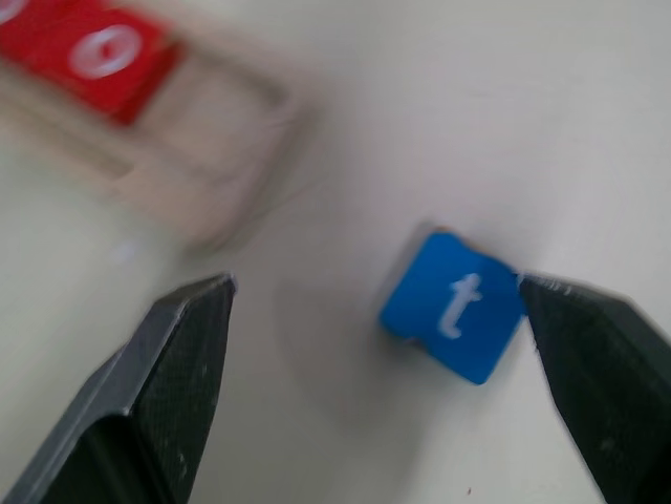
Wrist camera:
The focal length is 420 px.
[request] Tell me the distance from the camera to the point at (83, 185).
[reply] Maybe 4.5 inches.
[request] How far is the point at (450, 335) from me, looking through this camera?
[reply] 4.3 inches or so.
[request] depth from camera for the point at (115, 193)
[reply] Close to 4.5 inches.
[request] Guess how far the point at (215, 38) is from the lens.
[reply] Looks like 4.8 inches.
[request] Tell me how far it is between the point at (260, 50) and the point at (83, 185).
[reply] Approximately 2.5 inches.
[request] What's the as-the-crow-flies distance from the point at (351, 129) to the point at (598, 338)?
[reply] 3.2 inches
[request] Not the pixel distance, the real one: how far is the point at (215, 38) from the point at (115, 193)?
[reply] Just about 2.1 inches.
